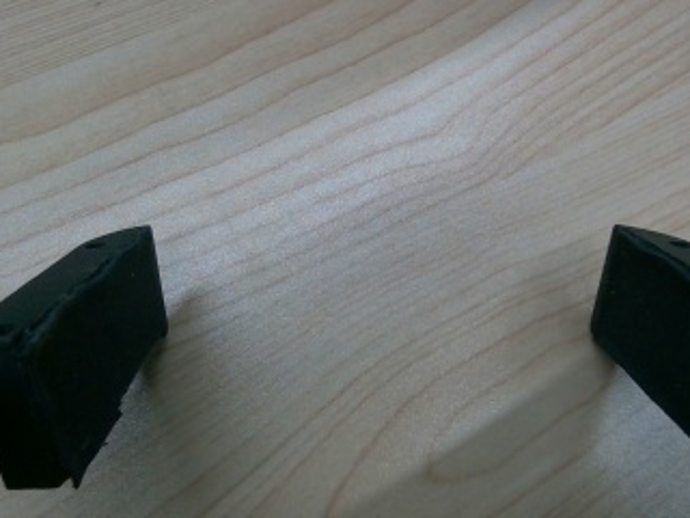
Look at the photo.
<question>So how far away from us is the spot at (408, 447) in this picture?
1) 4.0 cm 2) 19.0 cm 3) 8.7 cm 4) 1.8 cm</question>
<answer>3</answer>
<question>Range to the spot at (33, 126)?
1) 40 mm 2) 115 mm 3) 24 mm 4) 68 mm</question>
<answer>2</answer>
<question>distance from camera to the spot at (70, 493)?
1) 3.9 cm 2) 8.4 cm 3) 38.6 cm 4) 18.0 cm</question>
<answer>2</answer>
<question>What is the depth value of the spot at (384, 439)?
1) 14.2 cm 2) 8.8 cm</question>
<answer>2</answer>
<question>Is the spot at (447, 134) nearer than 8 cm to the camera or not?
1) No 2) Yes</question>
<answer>1</answer>
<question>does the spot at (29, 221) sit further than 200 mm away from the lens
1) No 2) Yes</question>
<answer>1</answer>
